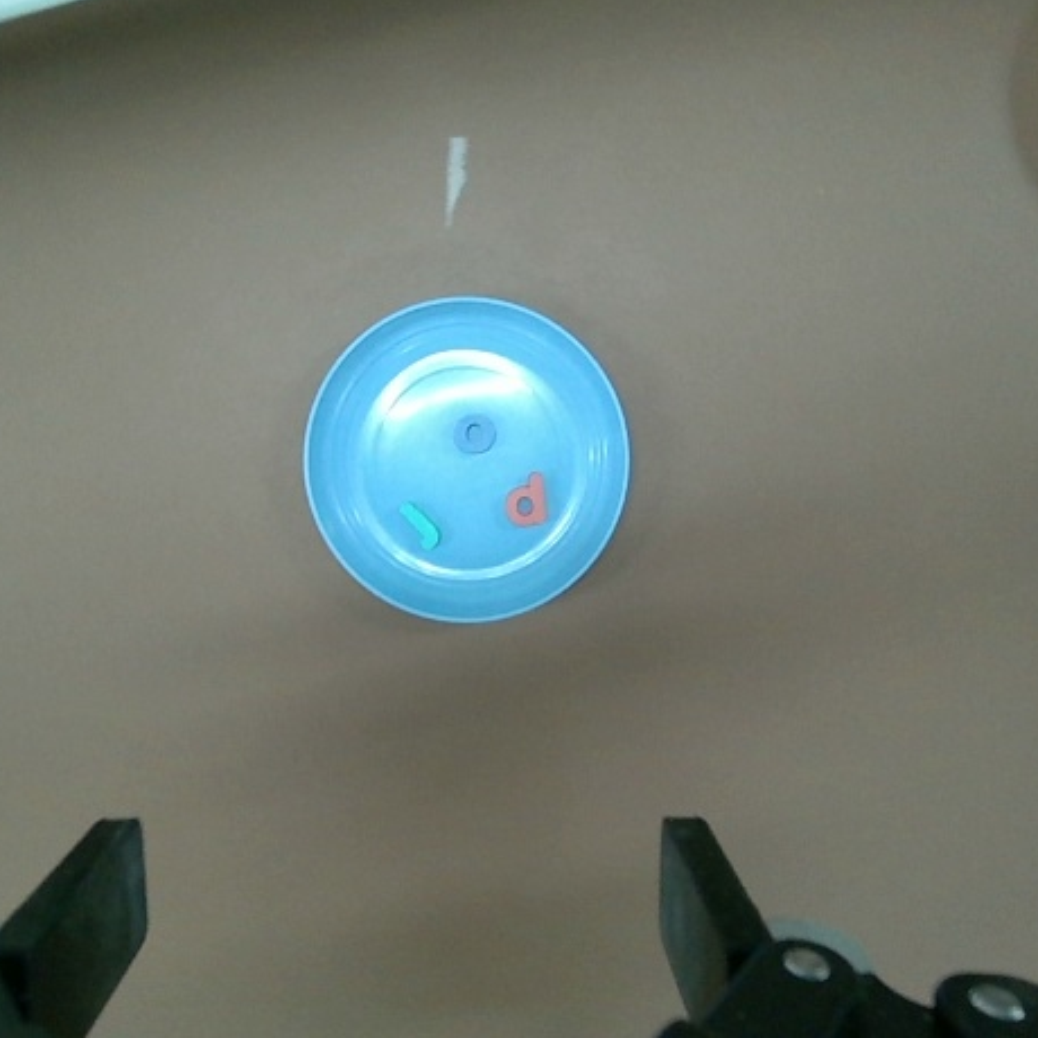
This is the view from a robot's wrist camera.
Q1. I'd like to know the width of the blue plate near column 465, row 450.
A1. About 19.6 cm.

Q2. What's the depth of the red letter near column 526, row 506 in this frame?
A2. About 55.0 cm.

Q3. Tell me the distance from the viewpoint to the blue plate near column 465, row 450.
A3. About 54.7 cm.

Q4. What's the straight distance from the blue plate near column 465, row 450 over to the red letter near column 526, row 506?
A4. About 5.2 cm.

